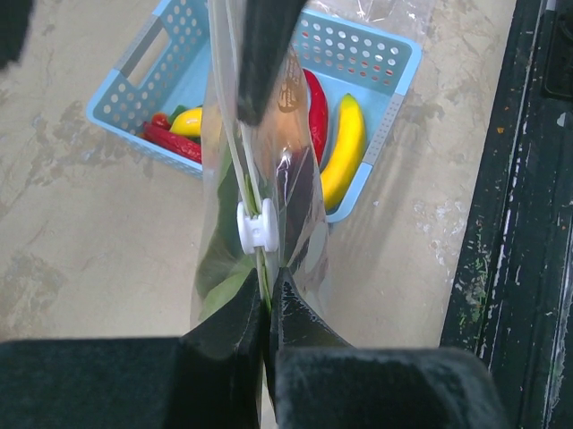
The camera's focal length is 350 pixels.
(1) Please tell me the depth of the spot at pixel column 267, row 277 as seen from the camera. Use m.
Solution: 0.115
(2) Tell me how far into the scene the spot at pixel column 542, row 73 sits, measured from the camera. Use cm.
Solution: 40.8
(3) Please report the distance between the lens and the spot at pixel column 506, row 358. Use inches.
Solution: 12.7
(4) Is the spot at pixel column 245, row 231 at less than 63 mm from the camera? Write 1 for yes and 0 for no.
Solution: 0
